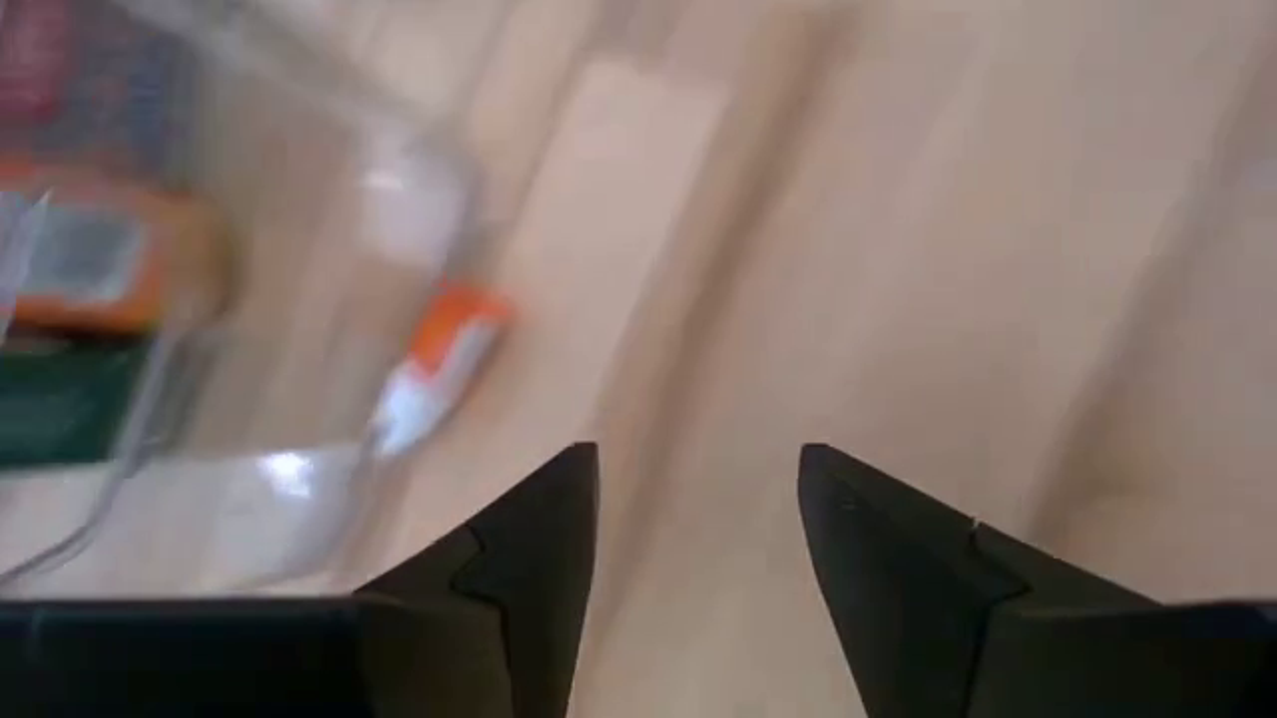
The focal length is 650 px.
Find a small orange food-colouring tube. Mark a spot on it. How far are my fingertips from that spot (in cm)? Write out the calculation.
Where the fingertips would meet: at (703, 477), depth ~ 11.0 cm
Small orange food-colouring tube: at (463, 326), depth ~ 17.2 cm
Forward = object depth - fingertip depth = 17.2 - 11.0 = 6.2 cm
Right of the fingertips ~ -5.8 cm
Down from the fingertips ~ -2.9 cm
Total distance = sqrt(forward**2 + right**2 + down**2) = sqrt(6.2**2 + (-5.8)**2 + (-2.9)**2) = 9.0 cm
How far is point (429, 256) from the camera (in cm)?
18.3
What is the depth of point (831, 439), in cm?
13.9
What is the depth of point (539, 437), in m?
0.166
